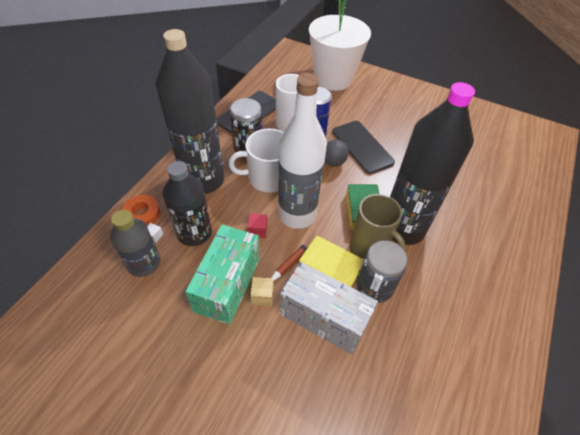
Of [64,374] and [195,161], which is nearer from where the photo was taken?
[64,374]

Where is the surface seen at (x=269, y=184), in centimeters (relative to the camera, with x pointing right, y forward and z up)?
(-4.0, 81.6, 6.5)

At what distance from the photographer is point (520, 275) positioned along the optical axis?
29.07 inches

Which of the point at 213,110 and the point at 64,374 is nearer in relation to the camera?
the point at 64,374

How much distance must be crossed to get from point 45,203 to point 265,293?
1.620m

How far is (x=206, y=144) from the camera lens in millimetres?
731

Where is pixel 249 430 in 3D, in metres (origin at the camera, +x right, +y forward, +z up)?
(-0.056, 0.575, -0.296)

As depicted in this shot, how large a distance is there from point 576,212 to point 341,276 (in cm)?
177.9

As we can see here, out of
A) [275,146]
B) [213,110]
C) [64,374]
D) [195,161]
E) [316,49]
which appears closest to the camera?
[64,374]

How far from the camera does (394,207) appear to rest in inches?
27.21

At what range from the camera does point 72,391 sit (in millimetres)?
598

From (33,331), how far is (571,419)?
1.628 m

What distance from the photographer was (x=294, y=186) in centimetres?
68.9

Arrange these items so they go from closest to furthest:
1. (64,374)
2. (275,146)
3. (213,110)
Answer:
1. (64,374)
2. (213,110)
3. (275,146)

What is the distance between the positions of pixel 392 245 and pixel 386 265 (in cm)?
4.1

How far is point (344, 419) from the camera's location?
58.7cm

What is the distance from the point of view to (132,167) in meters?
2.021

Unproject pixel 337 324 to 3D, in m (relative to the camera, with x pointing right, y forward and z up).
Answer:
(0.068, 0.592, -0.154)

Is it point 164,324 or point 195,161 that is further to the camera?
point 195,161

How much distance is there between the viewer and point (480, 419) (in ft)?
1.947

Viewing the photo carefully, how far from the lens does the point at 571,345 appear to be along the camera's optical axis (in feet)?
5.086

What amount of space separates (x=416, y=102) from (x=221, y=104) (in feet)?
1.579

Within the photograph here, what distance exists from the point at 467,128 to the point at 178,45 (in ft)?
1.409
